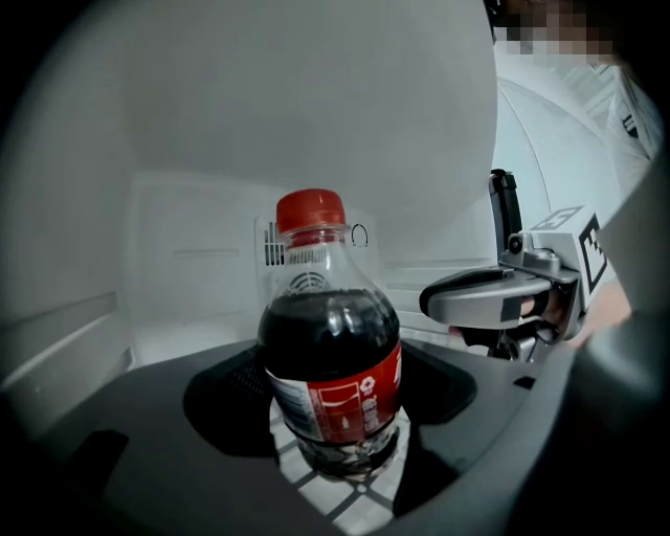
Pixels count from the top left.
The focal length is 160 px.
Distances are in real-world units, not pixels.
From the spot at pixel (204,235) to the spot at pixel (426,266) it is 29.1 centimeters.
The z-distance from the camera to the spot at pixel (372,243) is 28.4 centimeters.
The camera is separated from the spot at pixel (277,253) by 15.8 centimeters.
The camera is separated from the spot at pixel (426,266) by 23.9 centimeters.
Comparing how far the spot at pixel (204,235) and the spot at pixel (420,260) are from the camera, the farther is the spot at pixel (420,260).
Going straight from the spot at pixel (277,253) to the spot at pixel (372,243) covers 18.1 centimeters.
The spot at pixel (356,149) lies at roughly 11.0 centimeters from the camera.
